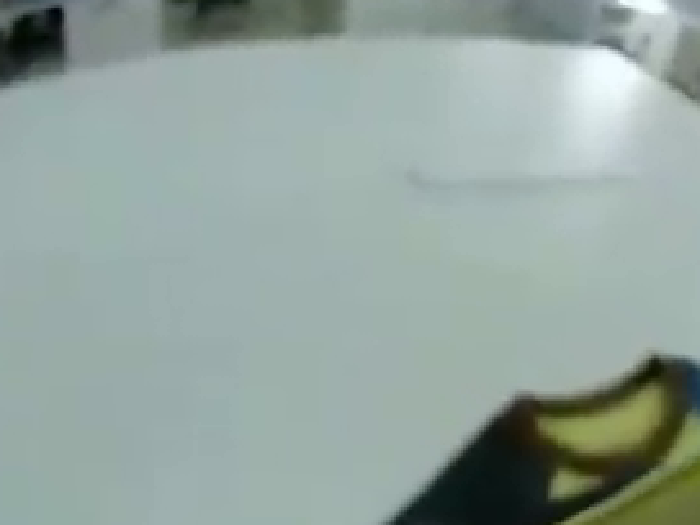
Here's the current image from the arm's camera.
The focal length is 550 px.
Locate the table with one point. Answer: (127, 338)
